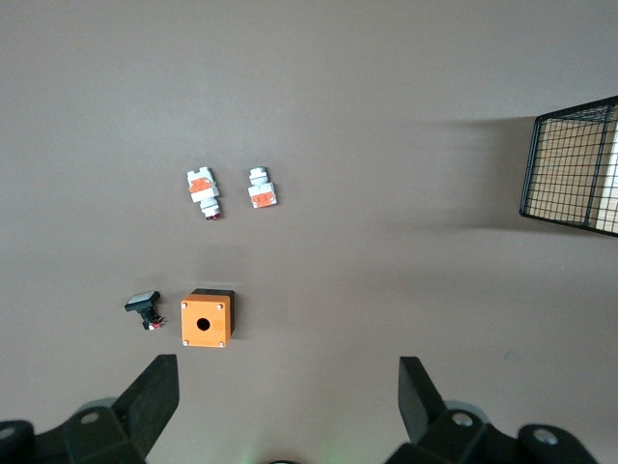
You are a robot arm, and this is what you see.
From where this photo was taken, how far away is the button @ (150, 306) (mm)? Reply in plain English.
The distance between the lens and the button @ (150, 306) is 638mm.
Compute the norm of the vector from the button @ (150, 306) to the spot at pixel (213, 276). Report lengths in mm. Reply in plain English.
distance from the button @ (150, 306) to the spot at pixel (213, 276) is roughly 118mm
the depth at the spot at pixel (213, 276) (mm)? Reply in plain English.
Along the camera's viewing axis, the spot at pixel (213, 276) is 653mm out.
camera to the spot at pixel (543, 323) distance pls
Report lengths in mm. Reply in plain English.
The camera is separated from the spot at pixel (543, 323) by 643mm.
Given the spot at pixel (414, 145) and the spot at pixel (357, 436), return the one closer to the camera. Reply in plain English.
Of the spot at pixel (414, 145) and the spot at pixel (357, 436), the camera is closer to the spot at pixel (414, 145).
How much distance lies between the spot at pixel (414, 145) and the spot at pixel (487, 297), point to point (mm)? Reply in plain English.
Taking depth into account, the spot at pixel (414, 145) and the spot at pixel (487, 297) are 287mm apart.
